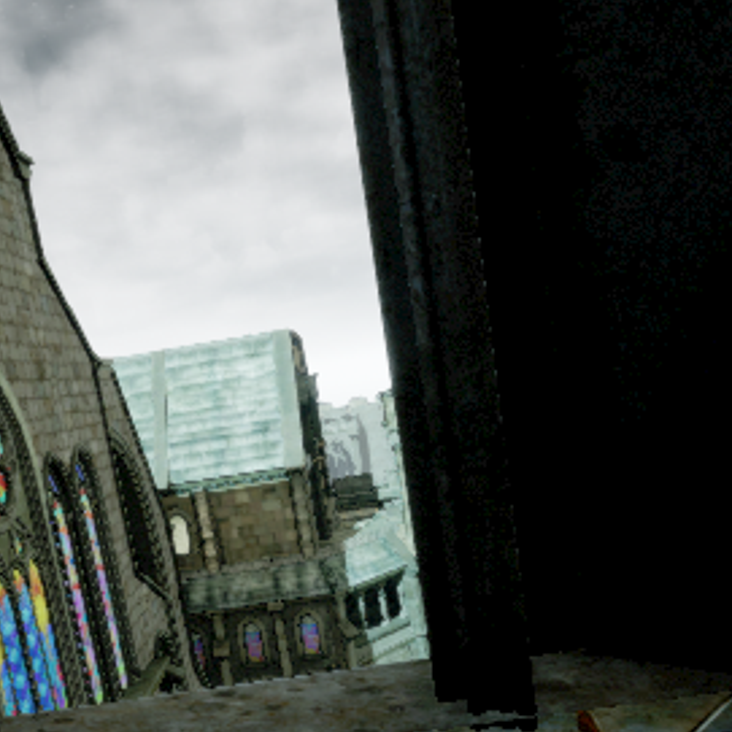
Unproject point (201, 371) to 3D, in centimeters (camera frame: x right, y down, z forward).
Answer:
(-770, 50, 4016)

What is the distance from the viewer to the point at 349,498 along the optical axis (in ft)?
178

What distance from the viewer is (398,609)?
42756 millimetres

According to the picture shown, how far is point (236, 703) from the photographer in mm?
3006

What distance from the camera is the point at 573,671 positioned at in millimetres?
2905

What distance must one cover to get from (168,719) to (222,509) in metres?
34.9

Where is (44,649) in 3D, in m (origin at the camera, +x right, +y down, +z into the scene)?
(-7.48, 6.59, 18.76)

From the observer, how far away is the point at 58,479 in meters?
20.8

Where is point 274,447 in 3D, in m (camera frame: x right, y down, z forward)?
(-4.06, 3.72, 37.42)

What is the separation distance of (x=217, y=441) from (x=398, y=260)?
35.9 meters

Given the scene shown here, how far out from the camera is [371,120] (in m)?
2.78

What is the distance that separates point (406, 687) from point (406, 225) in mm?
1568

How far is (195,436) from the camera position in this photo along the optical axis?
38.1 metres

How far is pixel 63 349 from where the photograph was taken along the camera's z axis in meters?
22.9

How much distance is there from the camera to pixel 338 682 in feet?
10.1
